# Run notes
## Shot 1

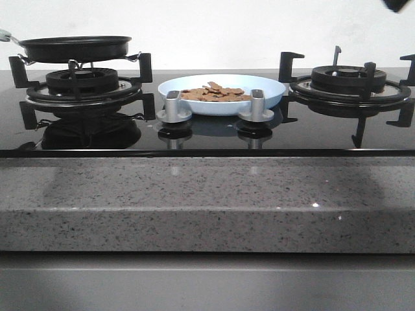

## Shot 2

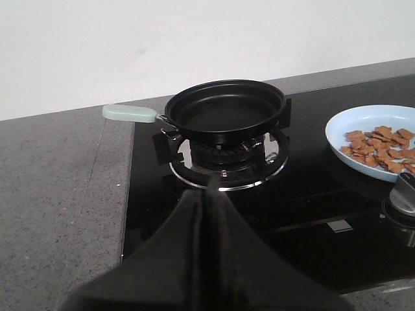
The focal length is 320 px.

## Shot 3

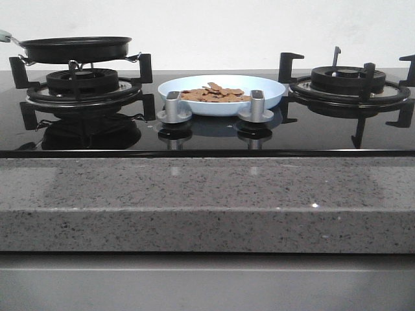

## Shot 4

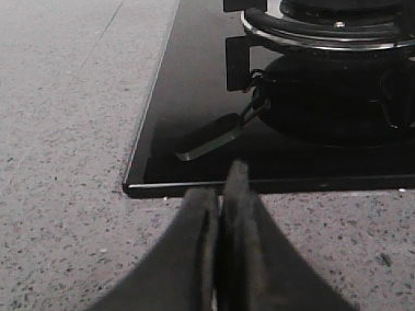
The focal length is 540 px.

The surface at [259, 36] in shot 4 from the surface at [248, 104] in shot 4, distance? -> 111 millimetres
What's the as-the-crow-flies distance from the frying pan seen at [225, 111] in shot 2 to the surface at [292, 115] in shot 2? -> 154 millimetres
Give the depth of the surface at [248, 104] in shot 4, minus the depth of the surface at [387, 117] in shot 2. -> -188 millimetres
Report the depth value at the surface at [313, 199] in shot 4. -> 240 millimetres
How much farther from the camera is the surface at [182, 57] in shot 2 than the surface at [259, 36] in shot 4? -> 265 millimetres
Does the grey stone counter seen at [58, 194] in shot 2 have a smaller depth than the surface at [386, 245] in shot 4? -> no
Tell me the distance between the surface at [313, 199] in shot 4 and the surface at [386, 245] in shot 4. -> 39 millimetres
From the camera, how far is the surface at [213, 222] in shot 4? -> 112 millimetres
